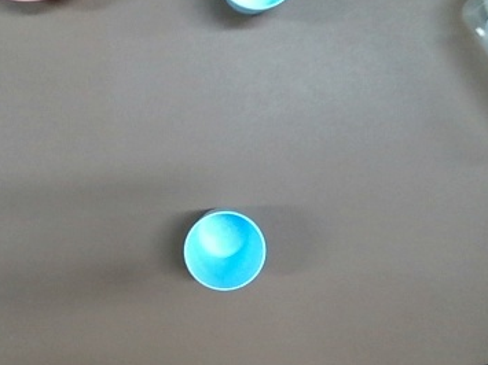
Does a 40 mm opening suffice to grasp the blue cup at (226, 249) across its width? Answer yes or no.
no
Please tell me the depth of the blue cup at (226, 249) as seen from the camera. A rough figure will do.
Maybe 57 cm.
